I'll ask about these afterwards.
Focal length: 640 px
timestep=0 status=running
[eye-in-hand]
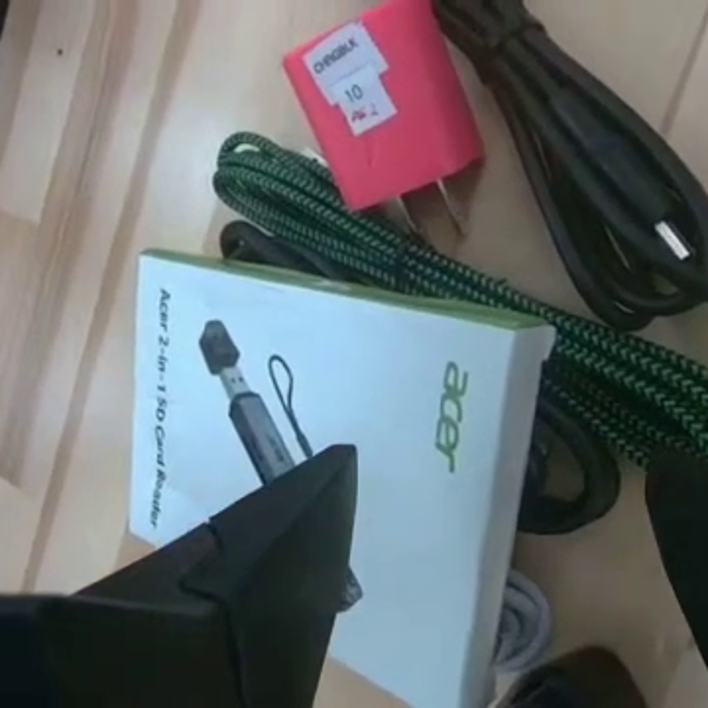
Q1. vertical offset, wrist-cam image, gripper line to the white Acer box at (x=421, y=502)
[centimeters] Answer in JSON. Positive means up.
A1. {"up_cm": -1.6}

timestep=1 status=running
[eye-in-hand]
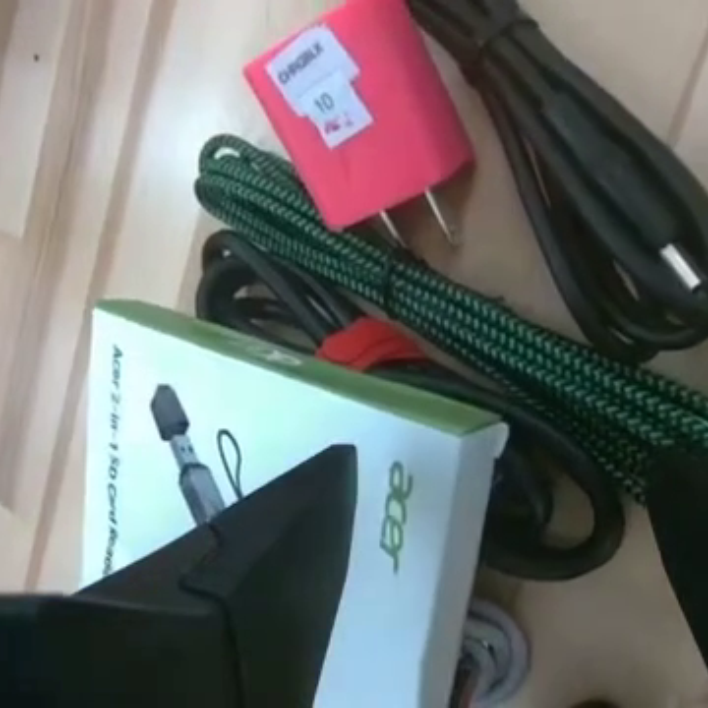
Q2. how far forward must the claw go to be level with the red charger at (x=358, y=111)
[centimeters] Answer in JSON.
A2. {"answer_cm": 4.2}

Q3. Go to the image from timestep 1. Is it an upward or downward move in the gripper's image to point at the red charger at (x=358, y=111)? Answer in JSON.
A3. {"answer": "up"}

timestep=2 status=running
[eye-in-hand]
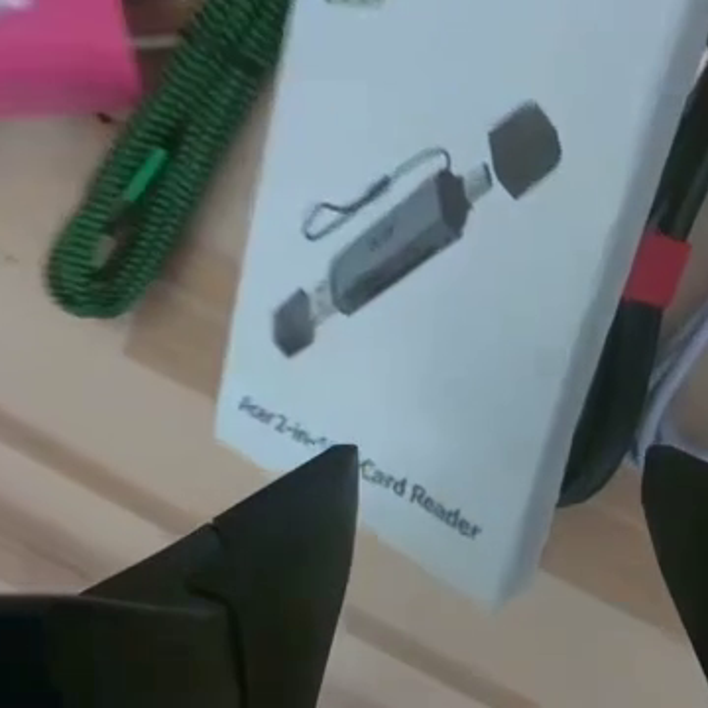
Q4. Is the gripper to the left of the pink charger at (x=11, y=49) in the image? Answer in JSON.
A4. {"answer": false}

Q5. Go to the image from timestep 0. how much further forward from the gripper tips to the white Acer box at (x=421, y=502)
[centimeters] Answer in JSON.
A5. {"answer_cm": 1.4}

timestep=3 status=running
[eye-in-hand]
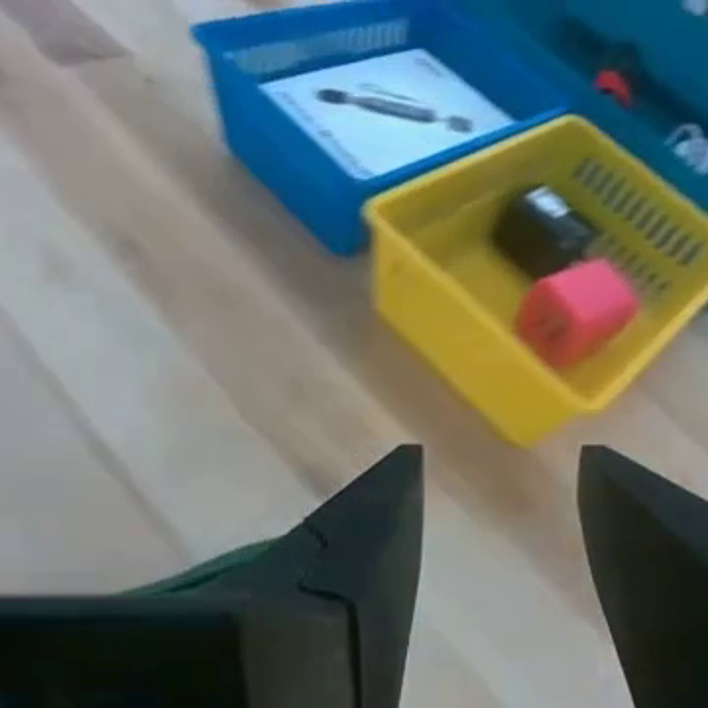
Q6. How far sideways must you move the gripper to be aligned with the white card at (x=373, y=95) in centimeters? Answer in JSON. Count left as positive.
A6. {"left_cm": 4.6}

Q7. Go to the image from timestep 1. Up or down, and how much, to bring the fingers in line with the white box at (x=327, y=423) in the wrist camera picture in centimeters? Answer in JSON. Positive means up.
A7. {"up_cm": 0.1}

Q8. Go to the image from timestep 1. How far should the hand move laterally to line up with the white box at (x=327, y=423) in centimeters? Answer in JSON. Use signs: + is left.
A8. {"left_cm": 3.3}

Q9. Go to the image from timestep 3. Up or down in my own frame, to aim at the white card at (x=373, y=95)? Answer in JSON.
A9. {"answer": "up"}

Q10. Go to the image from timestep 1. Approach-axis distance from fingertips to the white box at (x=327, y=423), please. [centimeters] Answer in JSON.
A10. {"answer_cm": 1.4}

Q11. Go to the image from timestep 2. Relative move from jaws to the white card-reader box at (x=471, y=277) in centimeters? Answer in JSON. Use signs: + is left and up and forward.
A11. {"left_cm": 0.5, "up_cm": 2.8, "forward_cm": 1.9}

